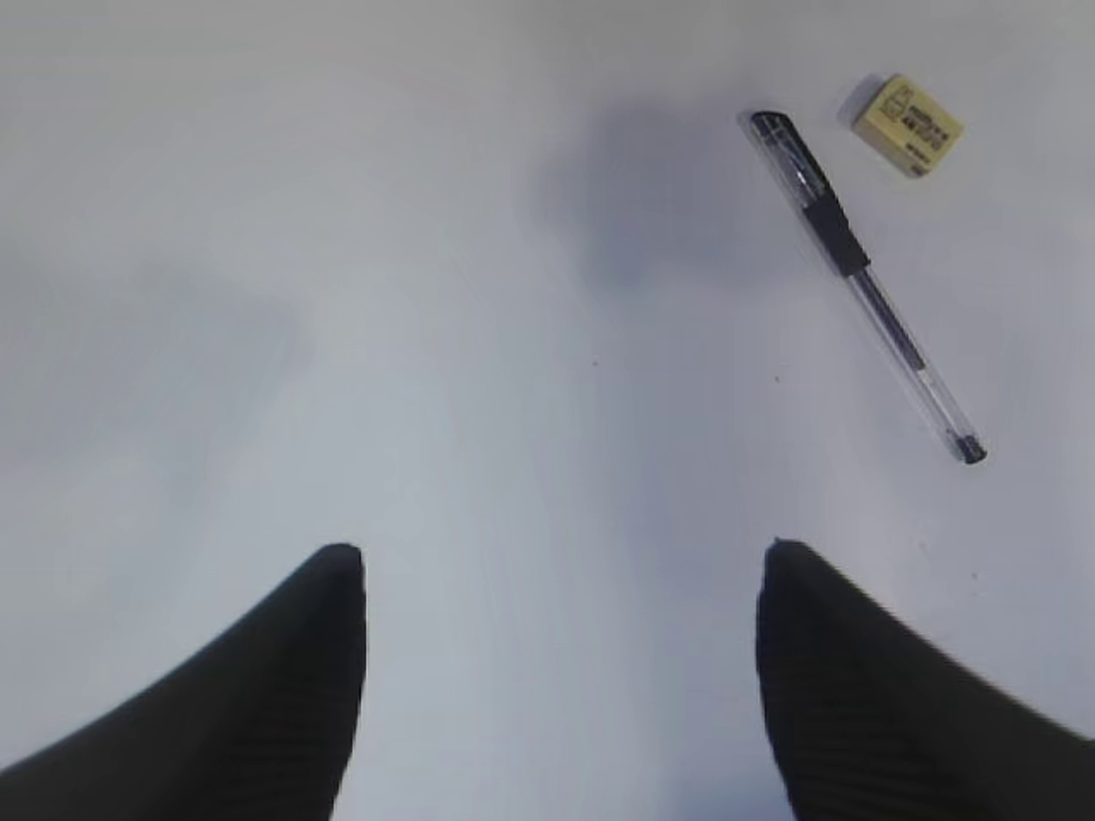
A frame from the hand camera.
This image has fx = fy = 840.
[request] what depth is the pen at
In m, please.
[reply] 0.313
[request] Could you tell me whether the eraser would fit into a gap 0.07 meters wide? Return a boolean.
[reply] true
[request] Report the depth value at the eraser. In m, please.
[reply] 0.305
